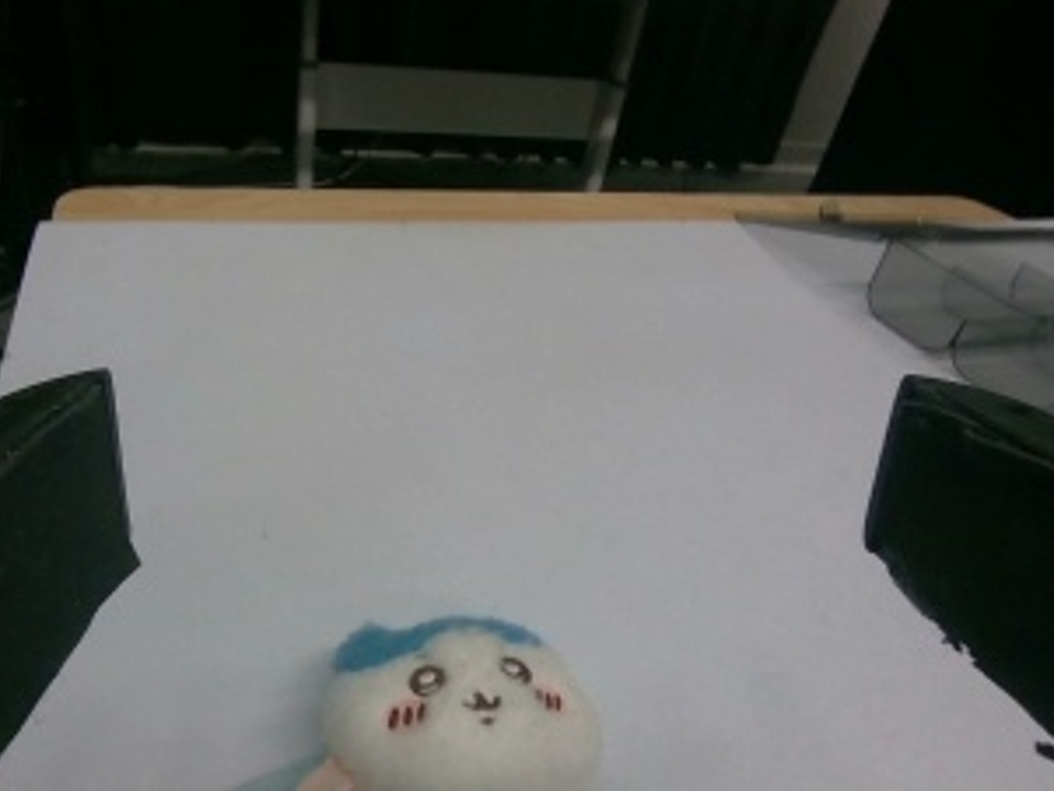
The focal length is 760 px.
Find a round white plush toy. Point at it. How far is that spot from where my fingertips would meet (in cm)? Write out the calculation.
Where the fingertips would meet: at (492, 415), depth ≈ 11.2 cm
Round white plush toy: at (456, 705), depth ≈ 17.0 cm
Forward = object depth − fingertip depth = 17.0 − 11.2 = 5.8 cm
Right of the fingertips ≈ -0.2 cm
Down from the fingertips ≈ 6.9 cm
Total distance = √(forward² + right² + down²) = √(5.8² + (-0.2)² + 6.9²) = 9.0 cm
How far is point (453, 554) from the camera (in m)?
0.247
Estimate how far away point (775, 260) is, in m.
0.485
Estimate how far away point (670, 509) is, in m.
0.277
